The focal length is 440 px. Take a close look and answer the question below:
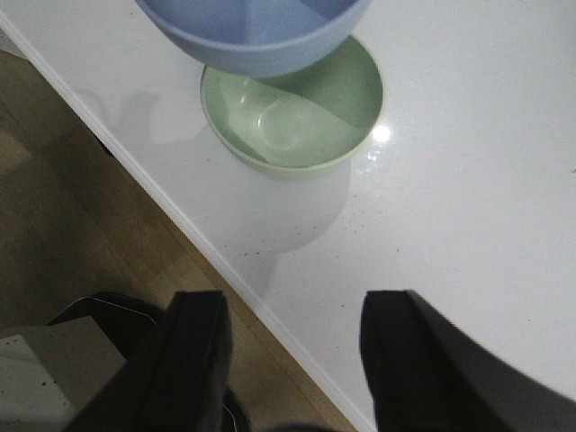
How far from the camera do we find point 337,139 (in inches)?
13.94

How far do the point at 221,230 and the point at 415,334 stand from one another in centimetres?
26.1

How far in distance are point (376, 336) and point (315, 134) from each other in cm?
27.8

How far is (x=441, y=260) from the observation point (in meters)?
0.341

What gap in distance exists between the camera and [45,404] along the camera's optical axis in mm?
598

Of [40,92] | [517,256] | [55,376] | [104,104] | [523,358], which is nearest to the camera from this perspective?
[523,358]

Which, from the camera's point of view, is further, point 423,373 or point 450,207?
point 450,207

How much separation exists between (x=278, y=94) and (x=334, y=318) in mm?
185

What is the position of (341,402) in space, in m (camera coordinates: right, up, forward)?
(0.039, -0.135, 0.306)

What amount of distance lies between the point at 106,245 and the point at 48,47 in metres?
0.811

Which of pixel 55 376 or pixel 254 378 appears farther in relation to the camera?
pixel 254 378

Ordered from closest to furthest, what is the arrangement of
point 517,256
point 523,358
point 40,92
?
1. point 523,358
2. point 517,256
3. point 40,92

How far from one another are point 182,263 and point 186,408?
3.548 feet

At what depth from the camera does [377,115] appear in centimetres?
30.9

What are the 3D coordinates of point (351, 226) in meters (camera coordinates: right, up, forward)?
(0.052, -0.016, 0.348)

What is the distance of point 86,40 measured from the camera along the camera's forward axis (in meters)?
0.405

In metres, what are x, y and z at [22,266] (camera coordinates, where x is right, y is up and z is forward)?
(-0.653, -0.153, 1.115)

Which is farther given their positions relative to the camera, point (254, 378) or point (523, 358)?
point (254, 378)

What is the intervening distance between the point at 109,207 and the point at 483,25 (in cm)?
100.4

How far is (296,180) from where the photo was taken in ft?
1.179

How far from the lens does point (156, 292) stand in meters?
1.097

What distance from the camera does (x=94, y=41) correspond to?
0.404 metres

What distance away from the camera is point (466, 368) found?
0.256 feet
